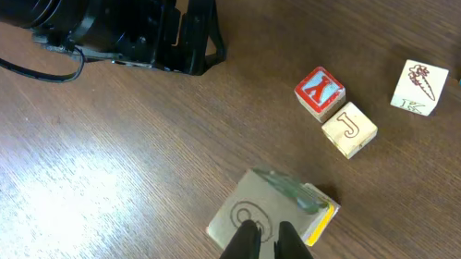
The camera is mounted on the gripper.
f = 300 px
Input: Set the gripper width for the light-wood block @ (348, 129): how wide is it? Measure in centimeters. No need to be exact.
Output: Best guess: 3 centimeters.
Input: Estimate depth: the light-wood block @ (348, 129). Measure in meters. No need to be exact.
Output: Depth: 0.23 meters.
